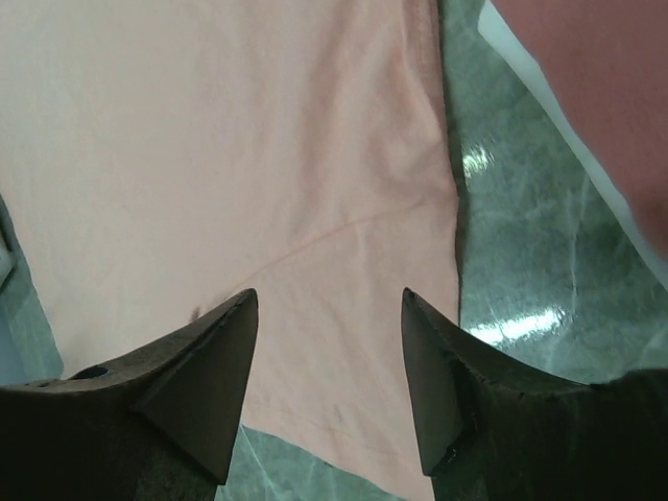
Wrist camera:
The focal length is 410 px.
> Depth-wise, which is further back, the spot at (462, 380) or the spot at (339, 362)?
the spot at (339, 362)
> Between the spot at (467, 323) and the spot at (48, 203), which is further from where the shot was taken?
the spot at (48, 203)
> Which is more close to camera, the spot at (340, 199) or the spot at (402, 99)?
the spot at (402, 99)
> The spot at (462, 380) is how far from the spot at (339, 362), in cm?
about 19.1 centimeters
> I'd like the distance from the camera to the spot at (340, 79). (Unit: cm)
about 21.7 centimeters
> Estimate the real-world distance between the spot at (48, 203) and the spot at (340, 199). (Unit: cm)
about 44.1 centimeters
